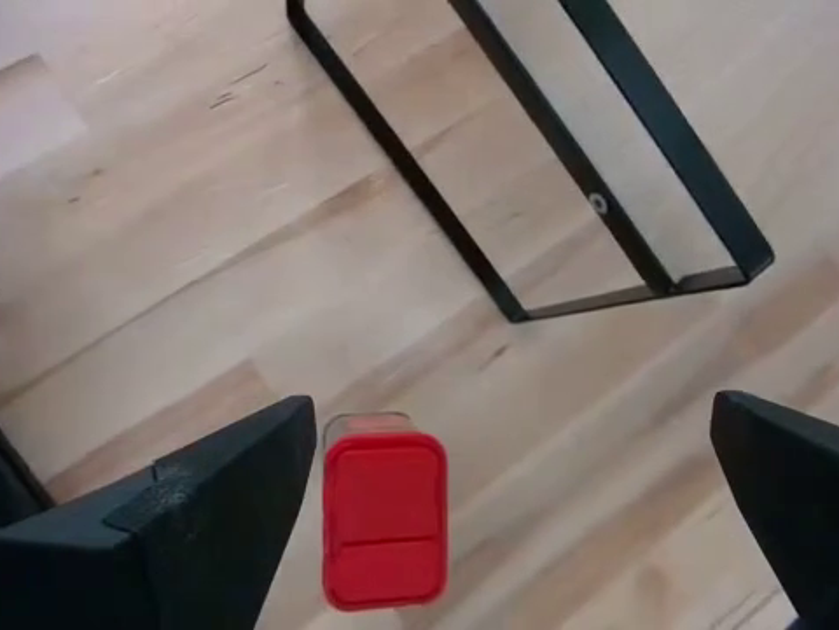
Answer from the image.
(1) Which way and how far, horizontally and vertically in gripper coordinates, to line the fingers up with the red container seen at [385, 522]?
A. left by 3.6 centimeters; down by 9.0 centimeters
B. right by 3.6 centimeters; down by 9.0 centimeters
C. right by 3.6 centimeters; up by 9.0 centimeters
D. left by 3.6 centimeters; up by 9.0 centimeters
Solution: A
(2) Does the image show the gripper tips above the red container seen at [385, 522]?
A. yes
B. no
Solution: A
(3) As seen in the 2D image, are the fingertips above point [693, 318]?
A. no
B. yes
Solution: A
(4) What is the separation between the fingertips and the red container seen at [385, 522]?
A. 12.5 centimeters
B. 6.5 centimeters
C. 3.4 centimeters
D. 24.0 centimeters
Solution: A
